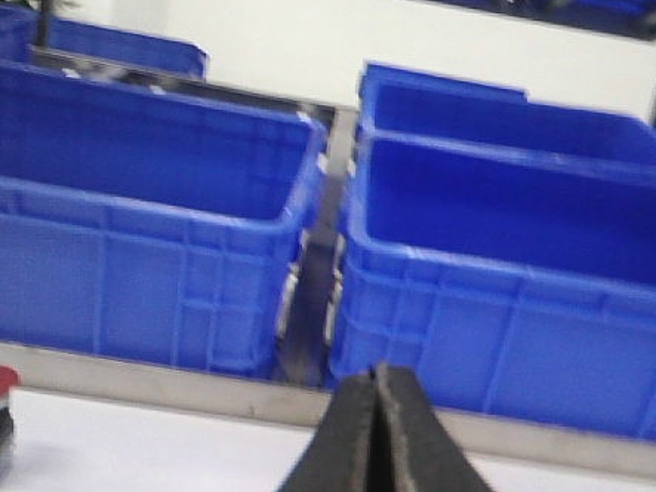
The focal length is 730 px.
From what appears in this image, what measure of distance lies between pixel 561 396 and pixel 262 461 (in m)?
0.254

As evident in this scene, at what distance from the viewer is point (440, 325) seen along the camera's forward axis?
59.1 cm

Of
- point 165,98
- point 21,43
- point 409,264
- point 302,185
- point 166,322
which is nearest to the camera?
point 409,264

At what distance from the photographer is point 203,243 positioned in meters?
0.573

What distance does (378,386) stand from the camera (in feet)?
0.350

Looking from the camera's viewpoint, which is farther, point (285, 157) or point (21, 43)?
point (21, 43)

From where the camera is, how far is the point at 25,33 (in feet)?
3.635

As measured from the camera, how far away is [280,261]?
59.9cm

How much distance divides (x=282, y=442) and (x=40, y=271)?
0.237 m

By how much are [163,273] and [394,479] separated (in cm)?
52.4

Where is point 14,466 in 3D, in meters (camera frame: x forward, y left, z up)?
(0.531, 0.219, -0.154)

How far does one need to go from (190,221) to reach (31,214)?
122mm

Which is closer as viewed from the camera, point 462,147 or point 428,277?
point 428,277

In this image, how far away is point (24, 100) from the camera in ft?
2.797

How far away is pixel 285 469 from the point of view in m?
0.570

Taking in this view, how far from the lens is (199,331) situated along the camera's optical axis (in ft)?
2.010

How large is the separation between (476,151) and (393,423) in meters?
0.784

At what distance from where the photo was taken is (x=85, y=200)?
0.565 meters

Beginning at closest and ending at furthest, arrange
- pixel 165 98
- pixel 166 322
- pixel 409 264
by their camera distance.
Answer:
pixel 409 264
pixel 166 322
pixel 165 98

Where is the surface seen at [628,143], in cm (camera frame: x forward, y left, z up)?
(109.9, -46.1, 15.8)

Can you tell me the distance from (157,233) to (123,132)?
1.083 ft

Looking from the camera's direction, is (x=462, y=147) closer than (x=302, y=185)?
No

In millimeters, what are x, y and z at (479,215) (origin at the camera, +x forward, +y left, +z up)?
(878, -184, 37)
